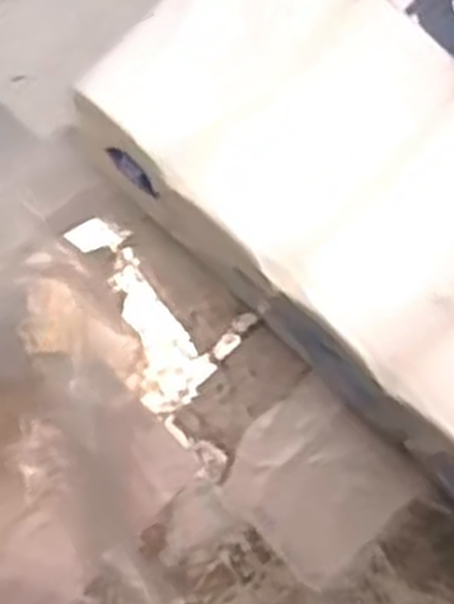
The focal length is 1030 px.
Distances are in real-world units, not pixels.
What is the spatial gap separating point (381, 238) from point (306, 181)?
1.55 inches

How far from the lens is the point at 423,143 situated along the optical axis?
43.6 cm

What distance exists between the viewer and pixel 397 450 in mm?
495

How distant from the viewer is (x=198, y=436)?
1.623ft

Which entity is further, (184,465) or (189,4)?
(184,465)

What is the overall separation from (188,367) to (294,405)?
5.4 centimetres

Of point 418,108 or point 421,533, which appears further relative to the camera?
point 421,533

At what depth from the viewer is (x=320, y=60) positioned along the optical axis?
0.439 metres

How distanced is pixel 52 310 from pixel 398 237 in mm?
173

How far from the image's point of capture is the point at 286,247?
420mm

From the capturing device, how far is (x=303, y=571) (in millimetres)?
494

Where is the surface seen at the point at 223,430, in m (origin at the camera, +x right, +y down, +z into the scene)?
(-0.002, 0.060, 0.496)

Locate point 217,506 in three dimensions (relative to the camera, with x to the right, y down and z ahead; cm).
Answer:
(-0.4, 9.4, 49.2)

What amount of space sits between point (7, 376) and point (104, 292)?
0.197 feet

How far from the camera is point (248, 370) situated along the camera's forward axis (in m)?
0.500

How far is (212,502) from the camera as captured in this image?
0.491m

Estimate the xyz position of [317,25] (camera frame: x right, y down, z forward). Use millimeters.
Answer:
(40, -120, 440)

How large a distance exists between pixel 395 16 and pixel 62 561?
0.936 ft

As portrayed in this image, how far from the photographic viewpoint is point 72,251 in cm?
50.1

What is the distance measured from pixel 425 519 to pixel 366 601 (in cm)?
4.6

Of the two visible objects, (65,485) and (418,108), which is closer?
(418,108)
